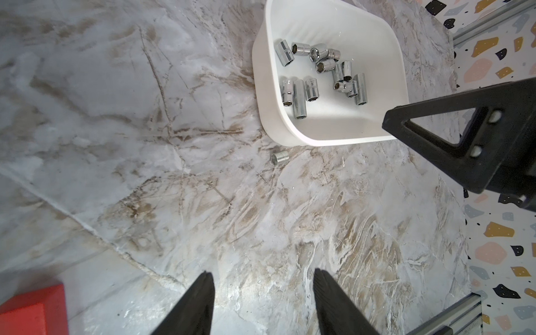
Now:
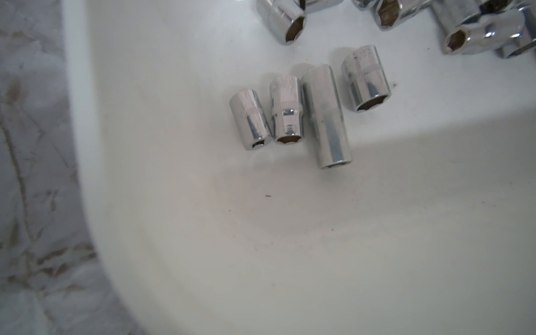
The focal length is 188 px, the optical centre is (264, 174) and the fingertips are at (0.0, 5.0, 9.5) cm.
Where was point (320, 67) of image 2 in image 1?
[300, 80]
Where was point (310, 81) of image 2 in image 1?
[296, 84]
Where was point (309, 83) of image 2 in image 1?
[296, 84]
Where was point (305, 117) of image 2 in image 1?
[292, 97]
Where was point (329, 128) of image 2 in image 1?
[301, 103]
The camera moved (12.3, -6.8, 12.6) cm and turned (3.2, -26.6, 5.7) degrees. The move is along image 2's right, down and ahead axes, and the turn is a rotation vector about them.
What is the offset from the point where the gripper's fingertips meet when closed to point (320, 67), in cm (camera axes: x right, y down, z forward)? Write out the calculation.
Same point in image 1: (300, 80)
Lens distortion: small
Corrected for the turn = (300, 80) rotated by (-3.2, 26.6, -5.7) degrees = (393, 66)
Parallax in x = 393 - 320 = 73 px
Pixels from centre = 393 - 264 = 129 px
Depth = (focal length * move right - pixels from centre * move ahead) / parallax = (188 * 12.3 - 129 * 12.6) / 73 = (2312.4 - 1625.4) / 73 = 687 / 73 = 9.4 cm
Right of the camera: about 2.8 cm
Down from the camera: about -4.9 cm
Offset = (right, down, depth) - fingertips = (2.8, -4.9, 9.4) - (0.0, 5.0, 9.5) = (2.8, -9.9, -0.1) cm
Between the fingers? no
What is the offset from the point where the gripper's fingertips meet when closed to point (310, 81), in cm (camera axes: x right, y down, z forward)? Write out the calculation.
Same point in image 1: (296, 84)
Lens distortion: small
Corrected for the turn = (296, 84) rotated by (-3.2, 26.6, -5.7) degrees = (388, 72)
Parallax in x = 388 - 310 = 78 px
Pixels from centre = 388 - 264 = 124 px
Depth = (focal length * move right - pixels from centre * move ahead) / parallax = (188 * 12.3 - 124 * 12.6) / 78 = (2312.4 - 1562.4) / 78 = 750 / 78 = 9.6 cm
Right of the camera: about 2.3 cm
Down from the camera: about -4.5 cm
Offset = (right, down, depth) - fingertips = (2.3, -4.5, 9.6) - (0.0, 5.0, 9.5) = (2.3, -9.5, 0.1) cm
Between the fingers? no
